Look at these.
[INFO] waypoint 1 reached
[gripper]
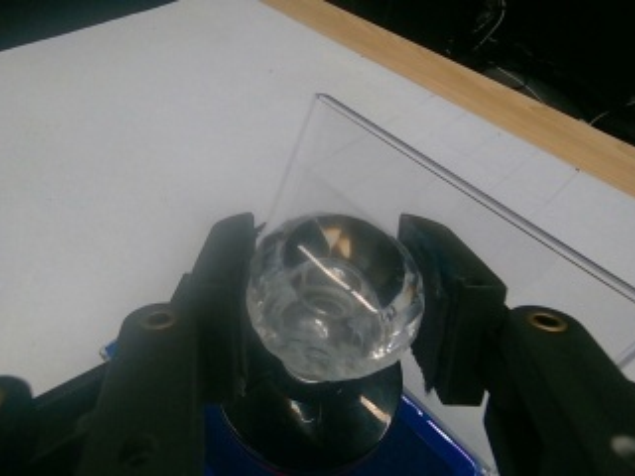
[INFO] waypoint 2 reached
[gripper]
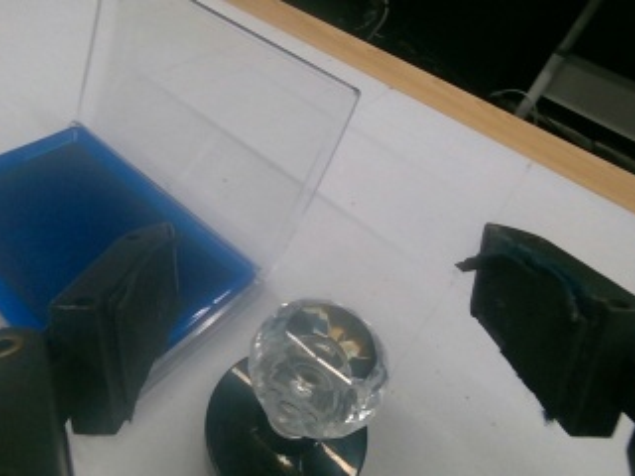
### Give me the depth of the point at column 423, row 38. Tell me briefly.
It's roughly 1788 mm from the lens.

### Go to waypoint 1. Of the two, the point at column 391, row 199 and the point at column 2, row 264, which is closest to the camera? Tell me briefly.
The nearer one is the point at column 2, row 264.

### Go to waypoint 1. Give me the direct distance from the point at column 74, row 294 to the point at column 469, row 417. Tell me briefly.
Around 192 mm.

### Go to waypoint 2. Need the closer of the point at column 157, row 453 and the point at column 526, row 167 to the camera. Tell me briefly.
The point at column 157, row 453 is the nearer one.

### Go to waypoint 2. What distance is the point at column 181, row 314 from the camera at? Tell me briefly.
The depth is 161 mm.

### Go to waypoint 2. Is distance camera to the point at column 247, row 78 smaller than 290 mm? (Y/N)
Y.

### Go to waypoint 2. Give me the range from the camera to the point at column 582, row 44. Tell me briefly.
Approximately 1349 mm.

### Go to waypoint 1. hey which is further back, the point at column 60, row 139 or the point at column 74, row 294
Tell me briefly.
The point at column 60, row 139 sits farther back.

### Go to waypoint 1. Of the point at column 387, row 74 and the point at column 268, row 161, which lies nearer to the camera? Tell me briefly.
I'd say the point at column 268, row 161.

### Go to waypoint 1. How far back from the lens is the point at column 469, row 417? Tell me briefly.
I'd estimate 188 mm.

